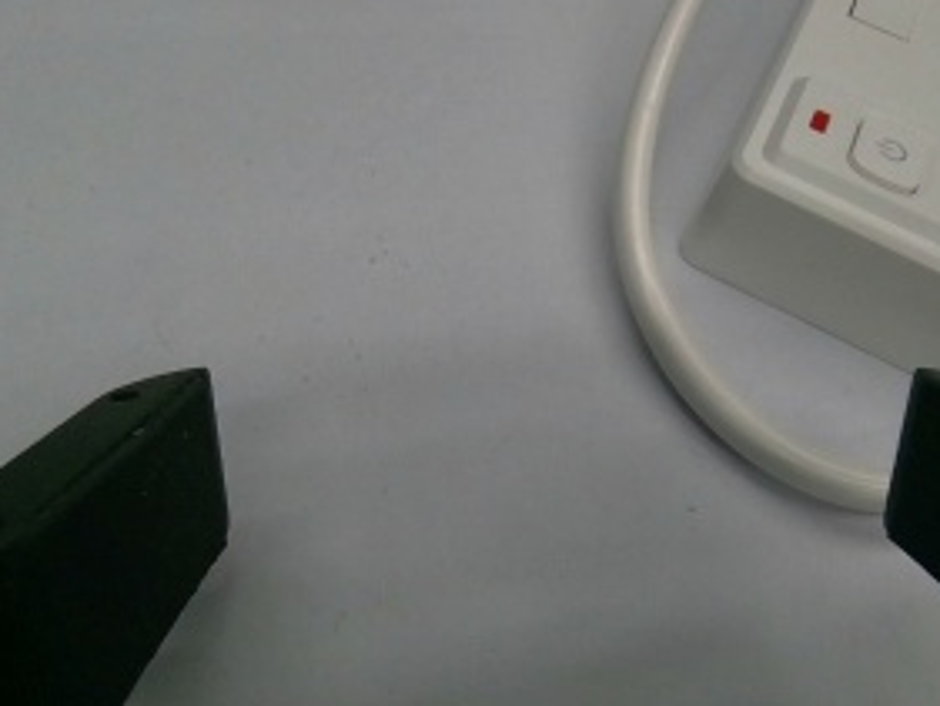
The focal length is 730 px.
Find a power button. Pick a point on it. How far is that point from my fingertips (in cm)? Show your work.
Where the fingertips would meet: pixel (574, 433), depth: about 11.2 cm
Power button: pixel (891, 155), depth: about 13.0 cm
Ahead = object depth - fingertip depth = 13.0 - 11.2 = 1.8 cm
Right of the fingertips: about 5.9 cm
Down from the fingertips: about -4.9 cm
Distance = sqrt(ahead^2 + right^2 + down^2) = sqrt(1.8^2 + 5.9^2 + (-4.9)^2) = 7.9 cm
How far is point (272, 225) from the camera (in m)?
0.13
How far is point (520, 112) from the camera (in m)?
0.16
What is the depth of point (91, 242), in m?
0.13
